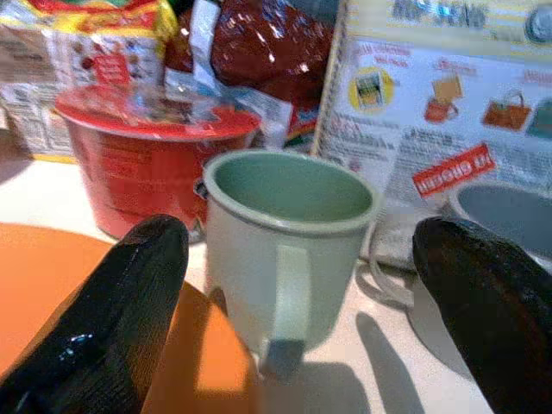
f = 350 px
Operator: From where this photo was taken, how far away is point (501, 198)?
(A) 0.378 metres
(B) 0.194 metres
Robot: B
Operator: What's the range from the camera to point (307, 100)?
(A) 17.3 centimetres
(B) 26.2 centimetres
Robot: B
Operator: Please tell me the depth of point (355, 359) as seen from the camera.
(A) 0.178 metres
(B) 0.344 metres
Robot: A
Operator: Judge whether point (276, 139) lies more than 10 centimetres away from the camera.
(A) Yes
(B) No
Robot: A
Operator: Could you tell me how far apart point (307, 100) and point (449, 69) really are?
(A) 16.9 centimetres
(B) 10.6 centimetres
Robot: B
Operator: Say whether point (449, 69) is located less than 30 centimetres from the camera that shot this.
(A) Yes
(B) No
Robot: A
